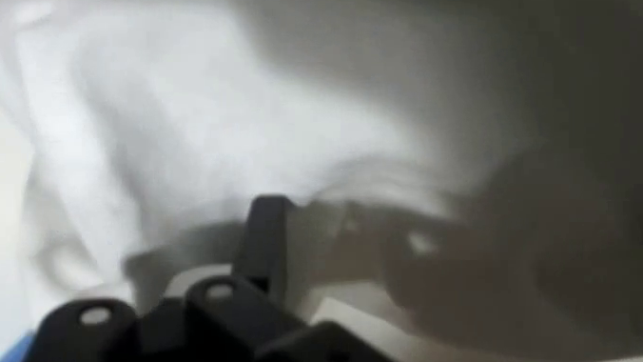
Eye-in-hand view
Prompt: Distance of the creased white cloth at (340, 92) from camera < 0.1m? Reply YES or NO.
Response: NO

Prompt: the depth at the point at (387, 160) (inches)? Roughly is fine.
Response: 6in

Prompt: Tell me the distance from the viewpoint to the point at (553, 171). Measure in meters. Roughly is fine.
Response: 0.15m

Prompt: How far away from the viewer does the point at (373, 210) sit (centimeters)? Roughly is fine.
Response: 16cm

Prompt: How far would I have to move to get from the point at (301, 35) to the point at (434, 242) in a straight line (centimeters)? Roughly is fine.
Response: 5cm

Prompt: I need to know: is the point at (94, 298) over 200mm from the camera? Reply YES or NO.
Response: NO

